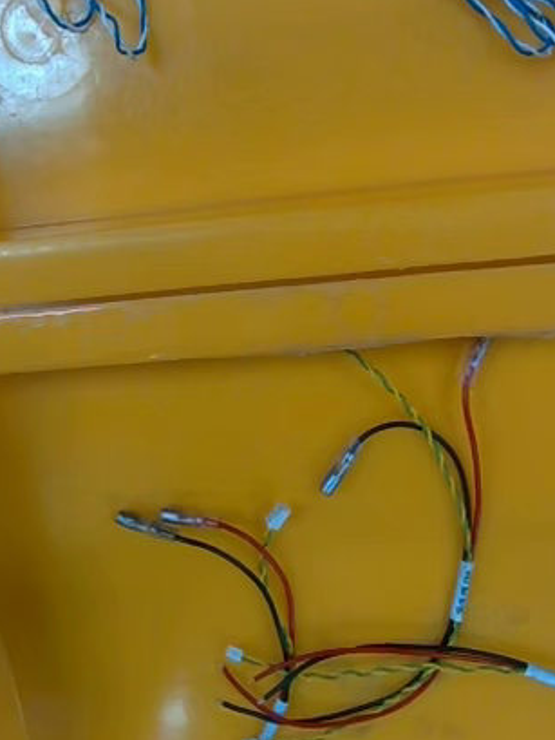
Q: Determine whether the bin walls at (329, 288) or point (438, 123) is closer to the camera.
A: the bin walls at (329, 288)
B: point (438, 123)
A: A
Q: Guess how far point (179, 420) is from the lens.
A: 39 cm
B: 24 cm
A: B
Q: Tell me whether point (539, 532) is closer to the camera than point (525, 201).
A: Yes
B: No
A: B
